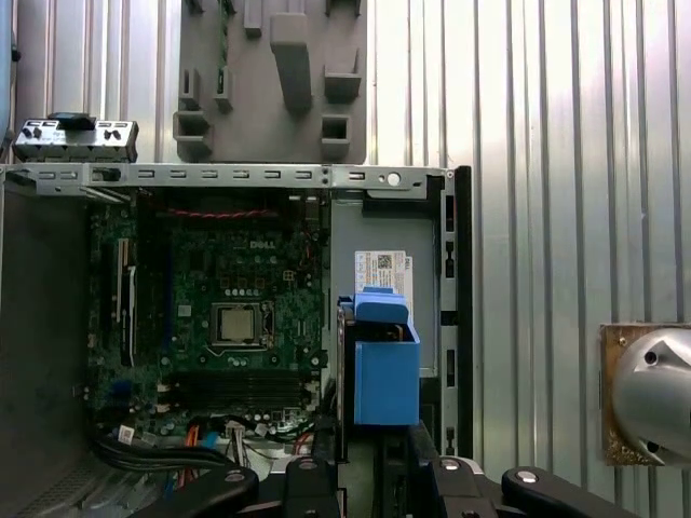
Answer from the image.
1. How far off is the motherboard @ (215,301) from whoever took this picture (inches)? Answer in JSON.
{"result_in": 17.6}
2. What's the distance from my viewpoint to the disk @ (385,366) (inches)? Answer in JSON.
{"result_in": 5.1}
3. If I'm looking through this camera, how far away is the spot at pixel (655,107) (inches)? Answer in JSON.
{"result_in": 19.6}
4. Compute the norm of the vector from the disk @ (385,366) to the motherboard @ (215,301). In inches, please. Answer in JSON.
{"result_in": 13.8}
5. I need the actual distance from the spot at pixel (98,284) to the spot at pixel (655,107), not the on-screen one. In inches, please. Answer in JSON.
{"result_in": 26.0}
6. How far away from the viewer does the spot at pixel (550,82) sit (inches)? Answer in JSON.
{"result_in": 19.4}
7. In this picture, how far from the camera is the spot at pixel (560,277) (inches)? Answer in JSON.
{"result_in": 19.0}
